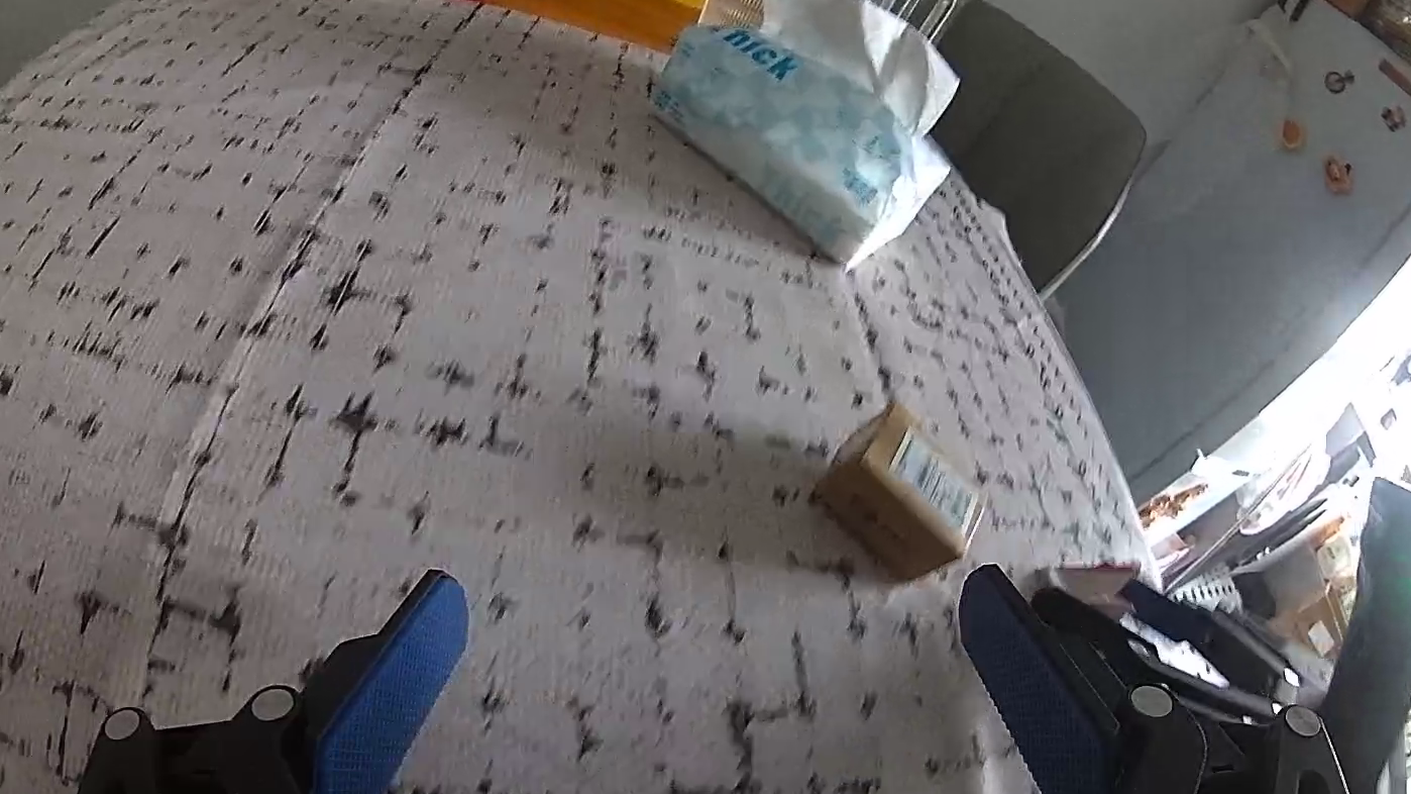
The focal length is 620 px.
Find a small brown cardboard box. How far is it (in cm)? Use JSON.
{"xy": [892, 489], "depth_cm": 17.2}
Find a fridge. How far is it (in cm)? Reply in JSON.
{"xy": [1223, 243], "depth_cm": 80.8}
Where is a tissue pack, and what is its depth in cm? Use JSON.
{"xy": [813, 142], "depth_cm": 27.0}
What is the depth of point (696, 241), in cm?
25.3
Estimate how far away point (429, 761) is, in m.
0.105
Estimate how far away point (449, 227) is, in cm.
19.9
